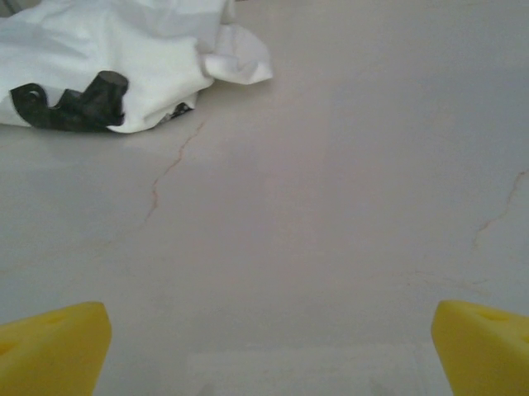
fingertips to the t-shirt at <124, 58>, forward component along the gripper's axis only in centimeters? Answer: 17.7 centimetres
Please give the horizontal and the vertical move that line up the jaws with the t-shirt at <124, 58>. In centimeters, please. Answer: left 10.2 centimetres / up 6.2 centimetres
